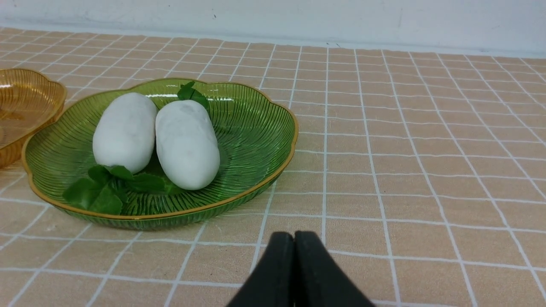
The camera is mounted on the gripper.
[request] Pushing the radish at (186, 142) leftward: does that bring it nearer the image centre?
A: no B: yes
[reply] A
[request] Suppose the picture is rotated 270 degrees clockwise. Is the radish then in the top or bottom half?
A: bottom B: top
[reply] A
